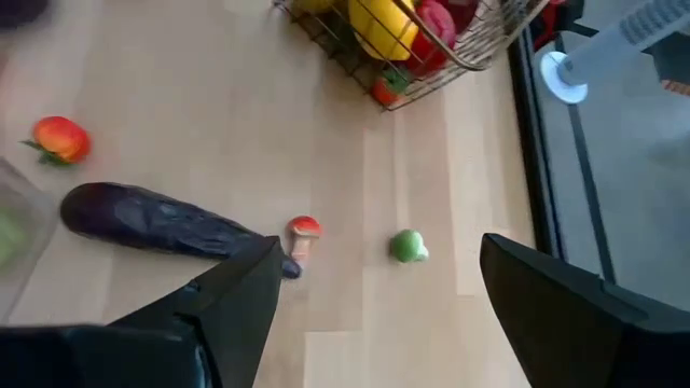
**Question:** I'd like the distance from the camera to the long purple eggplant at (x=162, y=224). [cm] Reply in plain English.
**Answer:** Relative to the camera, the long purple eggplant at (x=162, y=224) sits at a depth of 23.1 cm.

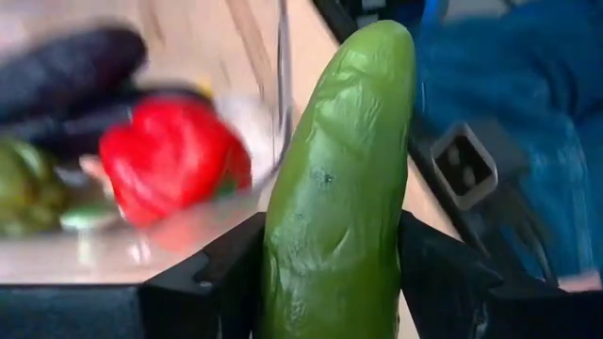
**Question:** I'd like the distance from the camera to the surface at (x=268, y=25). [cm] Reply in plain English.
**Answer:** Relative to the camera, the surface at (x=268, y=25) sits at a depth of 32.8 cm.

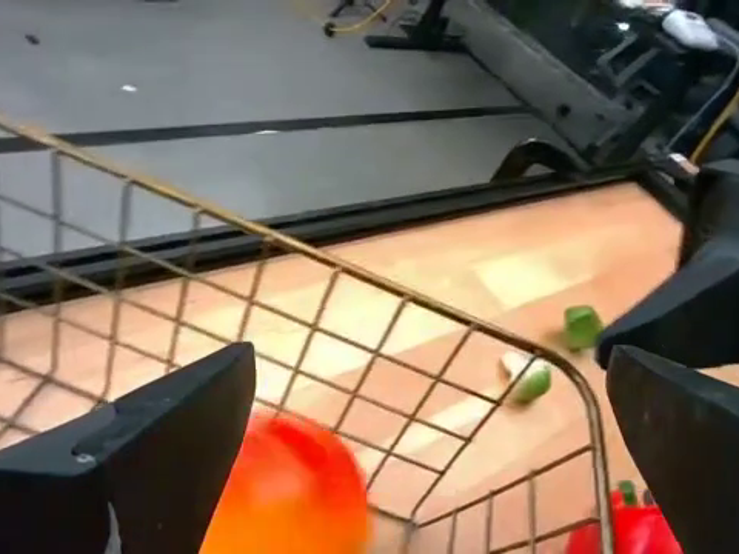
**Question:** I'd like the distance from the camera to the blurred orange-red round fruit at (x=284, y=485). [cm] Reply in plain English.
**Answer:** Relative to the camera, the blurred orange-red round fruit at (x=284, y=485) sits at a depth of 16.5 cm.

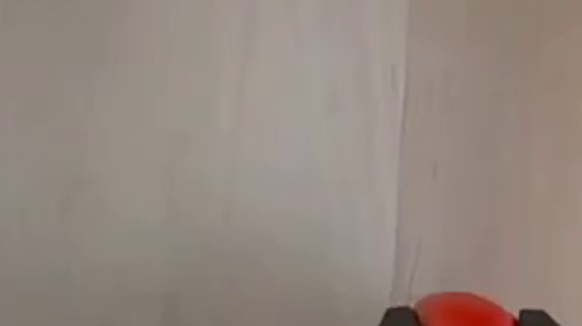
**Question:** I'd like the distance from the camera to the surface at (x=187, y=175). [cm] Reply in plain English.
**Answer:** Relative to the camera, the surface at (x=187, y=175) sits at a depth of 14.6 cm.

